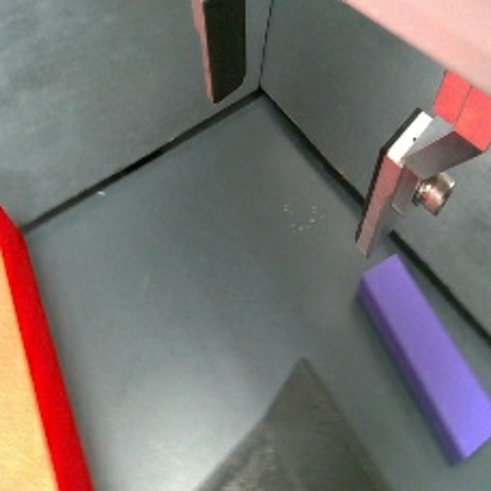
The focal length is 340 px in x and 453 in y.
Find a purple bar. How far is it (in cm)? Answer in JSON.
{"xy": [457, 410], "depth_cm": 19.8}
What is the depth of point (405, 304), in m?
0.230
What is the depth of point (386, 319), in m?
0.226
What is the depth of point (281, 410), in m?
0.200
